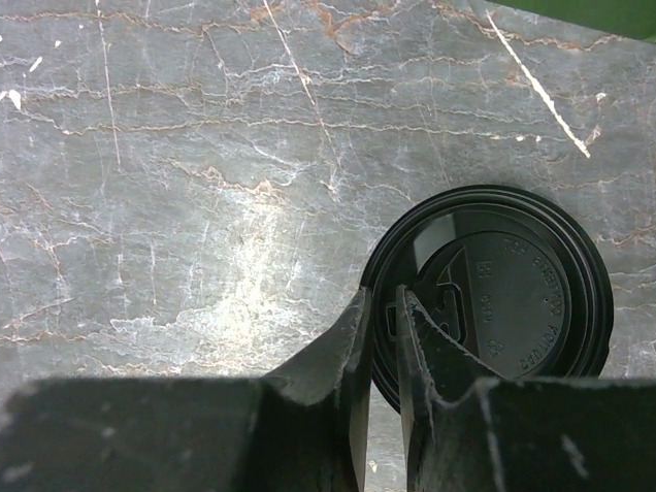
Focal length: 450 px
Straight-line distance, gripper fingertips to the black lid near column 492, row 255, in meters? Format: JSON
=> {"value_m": 0.047}
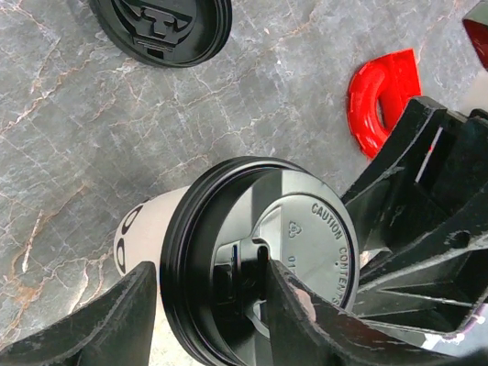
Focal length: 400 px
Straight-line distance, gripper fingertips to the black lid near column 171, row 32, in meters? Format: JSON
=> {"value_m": 0.168}
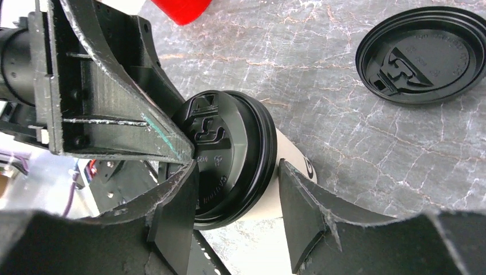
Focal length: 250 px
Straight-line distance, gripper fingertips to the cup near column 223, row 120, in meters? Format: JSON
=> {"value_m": 0.029}
